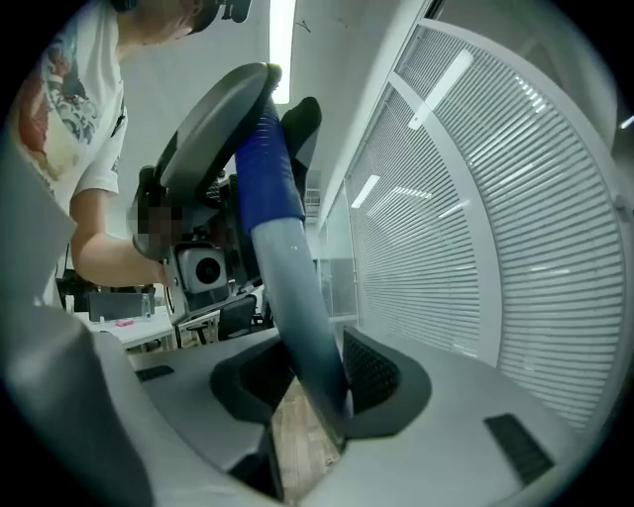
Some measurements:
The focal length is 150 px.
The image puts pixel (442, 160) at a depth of 50.1 centimetres.
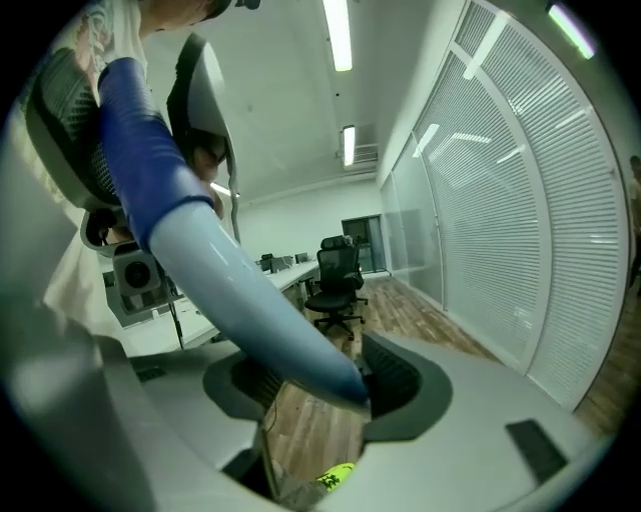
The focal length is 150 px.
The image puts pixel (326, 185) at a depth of 427.0 centimetres.
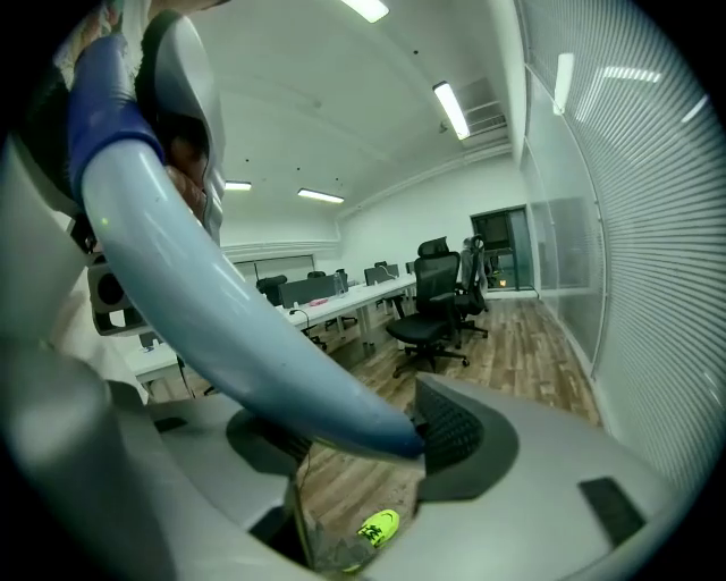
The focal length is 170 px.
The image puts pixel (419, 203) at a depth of 379.3 centimetres.
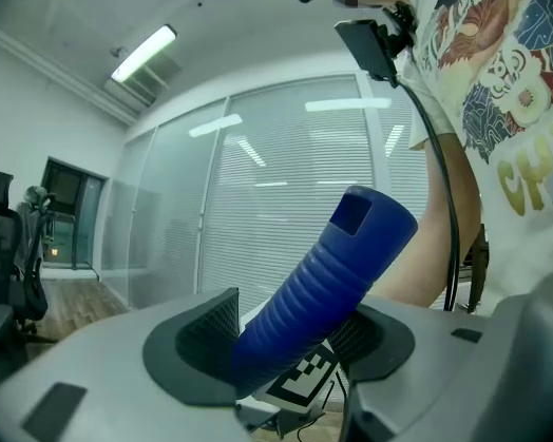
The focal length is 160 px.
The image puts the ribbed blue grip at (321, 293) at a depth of 7.5 centimetres.
